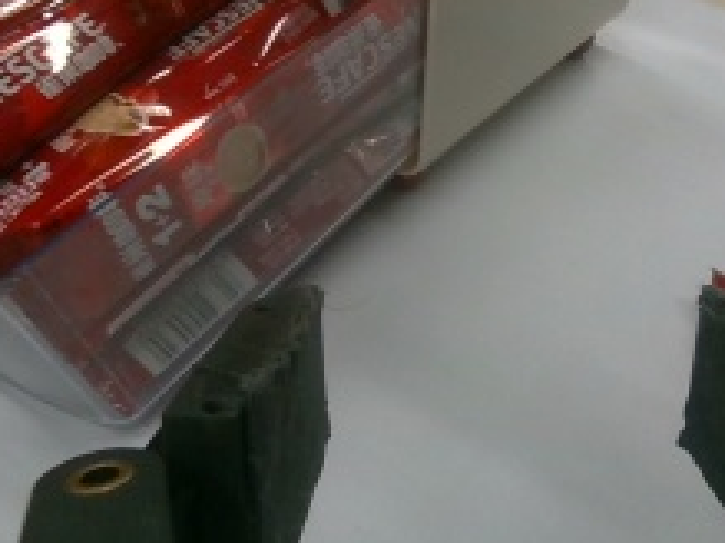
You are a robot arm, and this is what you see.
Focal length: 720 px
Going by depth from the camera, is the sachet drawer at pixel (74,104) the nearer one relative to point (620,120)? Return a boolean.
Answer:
true
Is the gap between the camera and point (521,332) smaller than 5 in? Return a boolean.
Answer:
false
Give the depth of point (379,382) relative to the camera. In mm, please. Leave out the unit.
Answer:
186
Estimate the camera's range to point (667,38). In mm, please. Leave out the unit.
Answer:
325
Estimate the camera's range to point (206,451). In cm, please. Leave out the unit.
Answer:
7.0
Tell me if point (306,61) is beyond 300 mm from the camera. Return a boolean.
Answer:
false
